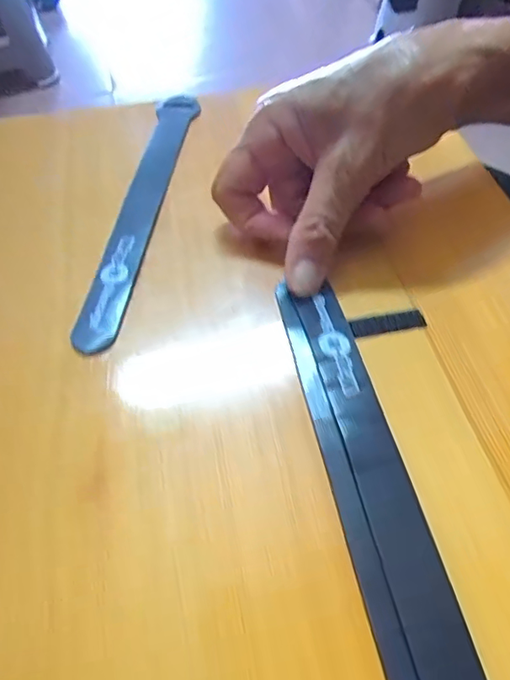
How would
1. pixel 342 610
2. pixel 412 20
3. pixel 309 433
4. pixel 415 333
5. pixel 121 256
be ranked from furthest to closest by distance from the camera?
pixel 412 20, pixel 121 256, pixel 415 333, pixel 309 433, pixel 342 610

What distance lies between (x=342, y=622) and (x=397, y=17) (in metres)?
1.397

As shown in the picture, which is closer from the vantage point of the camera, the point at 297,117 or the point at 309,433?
the point at 309,433

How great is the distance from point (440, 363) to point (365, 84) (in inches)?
4.72

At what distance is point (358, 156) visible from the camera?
0.721 ft

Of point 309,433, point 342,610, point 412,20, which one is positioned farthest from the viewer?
point 412,20

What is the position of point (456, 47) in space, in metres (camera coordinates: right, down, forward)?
(0.082, -0.119, 0.214)

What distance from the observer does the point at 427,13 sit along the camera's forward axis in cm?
122.8

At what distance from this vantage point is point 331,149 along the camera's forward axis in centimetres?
22.5

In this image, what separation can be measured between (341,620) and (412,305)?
129 mm

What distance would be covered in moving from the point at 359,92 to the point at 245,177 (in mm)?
60

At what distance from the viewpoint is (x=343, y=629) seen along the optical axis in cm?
17.6

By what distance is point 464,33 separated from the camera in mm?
221

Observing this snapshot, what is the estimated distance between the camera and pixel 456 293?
0.774ft

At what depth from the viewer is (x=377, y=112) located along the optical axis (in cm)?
21.3

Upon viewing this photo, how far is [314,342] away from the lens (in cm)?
21.7

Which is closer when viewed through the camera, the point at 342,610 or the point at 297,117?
the point at 342,610

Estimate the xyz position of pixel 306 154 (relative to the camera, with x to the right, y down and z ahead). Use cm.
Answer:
(2.3, -8.2, 23.2)

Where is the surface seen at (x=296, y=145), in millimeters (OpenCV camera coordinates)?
(18, -86, 232)

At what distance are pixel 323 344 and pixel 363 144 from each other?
0.084m

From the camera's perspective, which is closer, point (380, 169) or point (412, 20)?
point (380, 169)

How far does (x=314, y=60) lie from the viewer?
2.268 m

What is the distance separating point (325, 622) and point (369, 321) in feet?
0.388
